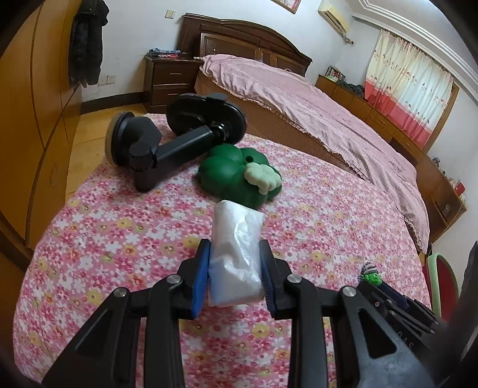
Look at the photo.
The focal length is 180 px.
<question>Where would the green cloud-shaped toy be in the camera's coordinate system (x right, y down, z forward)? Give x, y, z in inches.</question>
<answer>(0.0, -0.8, 6.9)</answer>
